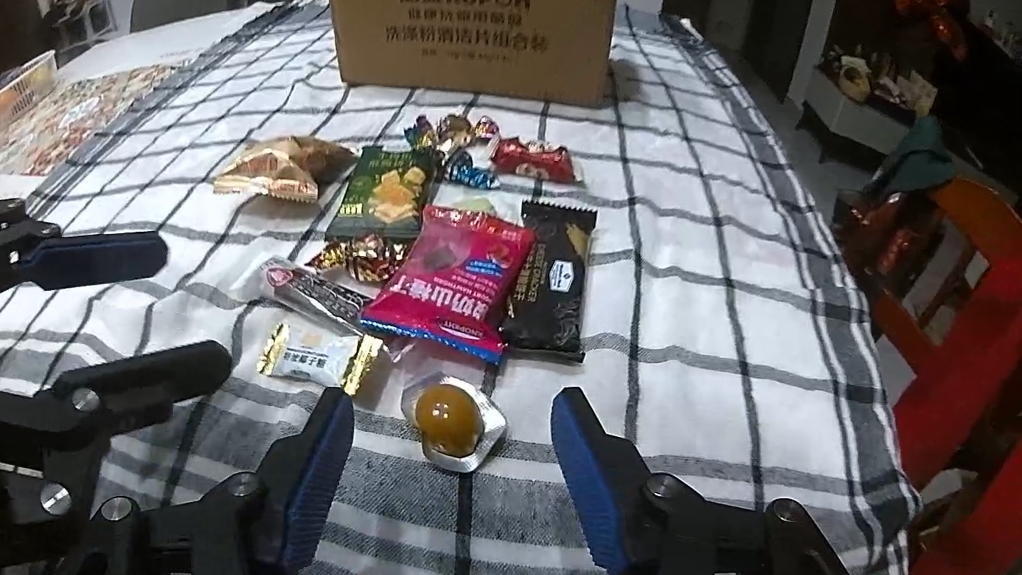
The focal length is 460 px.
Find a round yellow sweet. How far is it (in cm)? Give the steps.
Position in the image: (447, 410)
Opposite edges: (416, 403), (481, 435)
Size in the image = √((481 - 416)² + (435 - 403)²) = 72 px
Real size ≈ 2.7 cm
Distance = focal length · real size / size in the image = 460 · 2.7 / 72 = 17.2 cm
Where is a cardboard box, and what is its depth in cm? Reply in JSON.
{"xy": [443, 1], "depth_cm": 30.7}
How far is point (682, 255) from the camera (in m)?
0.231
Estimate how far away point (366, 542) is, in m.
0.139
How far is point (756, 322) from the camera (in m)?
0.197
